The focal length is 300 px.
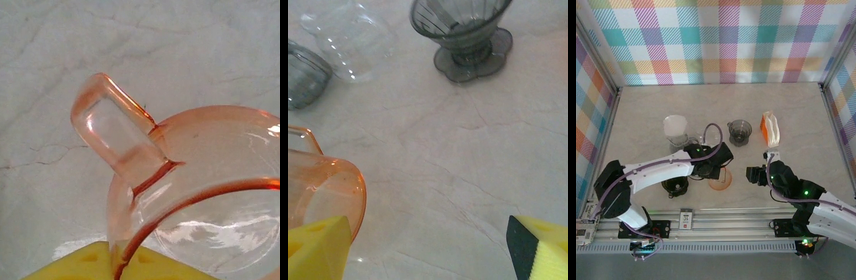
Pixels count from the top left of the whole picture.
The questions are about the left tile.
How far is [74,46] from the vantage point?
174 millimetres

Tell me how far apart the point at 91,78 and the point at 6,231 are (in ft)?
0.361

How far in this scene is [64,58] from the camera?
17.4cm

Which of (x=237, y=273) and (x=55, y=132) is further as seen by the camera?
(x=55, y=132)

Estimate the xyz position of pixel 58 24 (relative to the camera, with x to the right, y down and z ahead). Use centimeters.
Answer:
(-4.7, -6.7, 17.2)

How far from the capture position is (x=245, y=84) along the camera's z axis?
0.181m

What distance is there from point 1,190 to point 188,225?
0.394 ft

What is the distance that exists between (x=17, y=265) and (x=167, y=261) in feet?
0.486

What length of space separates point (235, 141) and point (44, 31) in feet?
0.400

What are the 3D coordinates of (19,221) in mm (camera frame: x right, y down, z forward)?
(-76, 51, 183)

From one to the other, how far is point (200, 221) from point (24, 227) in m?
0.116

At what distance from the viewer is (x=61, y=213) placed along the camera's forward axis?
184 millimetres

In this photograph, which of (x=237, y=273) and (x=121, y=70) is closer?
(x=237, y=273)

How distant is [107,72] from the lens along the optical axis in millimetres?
176

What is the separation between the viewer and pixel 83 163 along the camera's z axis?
181mm

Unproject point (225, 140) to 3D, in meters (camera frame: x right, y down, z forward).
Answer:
(0.035, 0.000, 0.129)

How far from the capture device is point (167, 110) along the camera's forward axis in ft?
0.592

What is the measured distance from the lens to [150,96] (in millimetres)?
179

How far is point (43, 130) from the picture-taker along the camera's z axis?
178 mm

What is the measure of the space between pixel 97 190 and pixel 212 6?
4.96 inches
